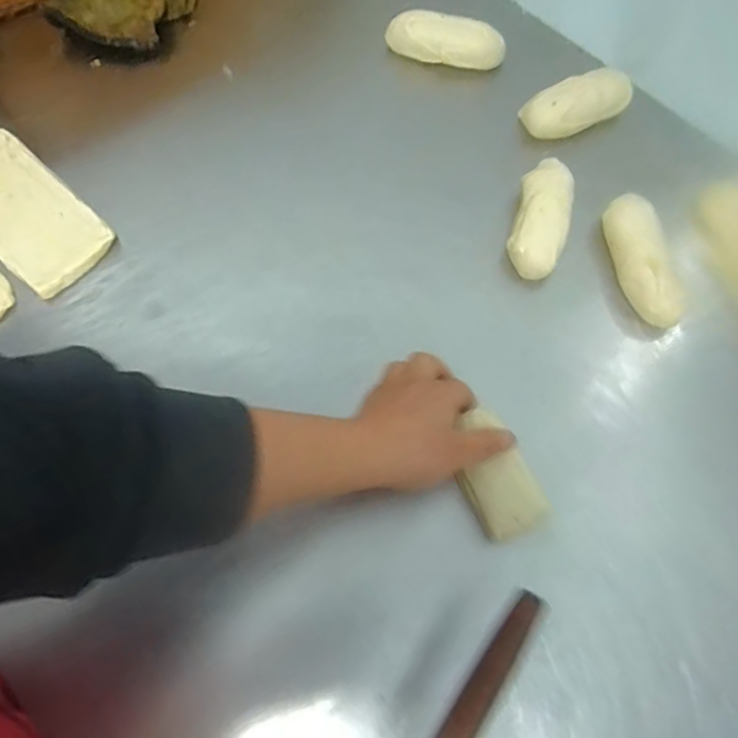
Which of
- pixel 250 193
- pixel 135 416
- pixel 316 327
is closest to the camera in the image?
pixel 135 416

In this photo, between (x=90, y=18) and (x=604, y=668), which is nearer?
(x=604, y=668)

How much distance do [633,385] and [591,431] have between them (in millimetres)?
57

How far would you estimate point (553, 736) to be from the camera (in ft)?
1.50

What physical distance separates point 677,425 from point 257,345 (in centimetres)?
37.0

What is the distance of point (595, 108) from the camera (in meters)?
0.62

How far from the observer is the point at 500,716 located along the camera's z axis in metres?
0.48

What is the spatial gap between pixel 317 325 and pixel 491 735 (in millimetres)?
359

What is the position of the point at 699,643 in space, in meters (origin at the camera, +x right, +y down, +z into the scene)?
(0.249, 0.207, 0.467)

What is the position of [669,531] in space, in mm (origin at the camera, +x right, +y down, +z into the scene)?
(243, 132, 500)

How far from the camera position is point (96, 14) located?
0.67 meters

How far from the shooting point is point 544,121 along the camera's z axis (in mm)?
614

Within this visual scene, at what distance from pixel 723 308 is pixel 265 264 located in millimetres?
420

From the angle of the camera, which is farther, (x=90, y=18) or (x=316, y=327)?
(x=90, y=18)

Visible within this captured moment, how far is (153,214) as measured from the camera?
614 millimetres

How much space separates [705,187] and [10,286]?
26.46 inches

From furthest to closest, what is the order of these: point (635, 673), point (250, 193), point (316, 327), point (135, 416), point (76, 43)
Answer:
point (76, 43)
point (250, 193)
point (316, 327)
point (635, 673)
point (135, 416)

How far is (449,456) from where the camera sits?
42.0 cm

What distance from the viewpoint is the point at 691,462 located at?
52.0 centimetres

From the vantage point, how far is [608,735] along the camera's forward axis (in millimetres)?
453

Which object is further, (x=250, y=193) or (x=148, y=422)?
(x=250, y=193)

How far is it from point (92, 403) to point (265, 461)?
0.10m

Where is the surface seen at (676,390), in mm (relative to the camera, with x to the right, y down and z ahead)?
(270, 19, 543)
